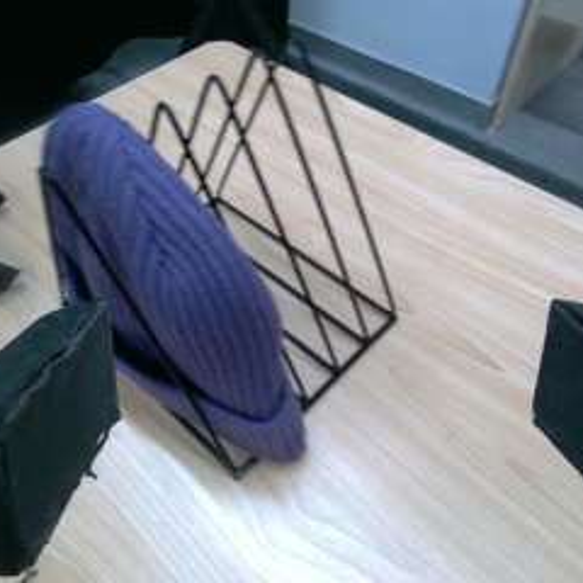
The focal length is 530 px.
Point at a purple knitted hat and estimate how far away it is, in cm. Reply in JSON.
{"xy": [190, 280], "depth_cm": 22.7}
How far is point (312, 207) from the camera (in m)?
0.454
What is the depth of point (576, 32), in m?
1.543
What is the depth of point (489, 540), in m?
0.289
